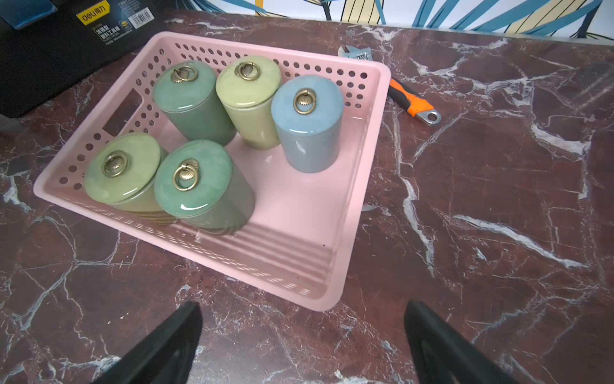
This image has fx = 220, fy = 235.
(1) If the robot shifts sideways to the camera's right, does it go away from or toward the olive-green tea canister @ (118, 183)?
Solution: away from
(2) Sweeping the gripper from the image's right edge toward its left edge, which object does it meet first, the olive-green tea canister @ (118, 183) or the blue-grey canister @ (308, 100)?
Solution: the blue-grey canister
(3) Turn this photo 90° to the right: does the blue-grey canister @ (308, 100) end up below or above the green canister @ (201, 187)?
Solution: below
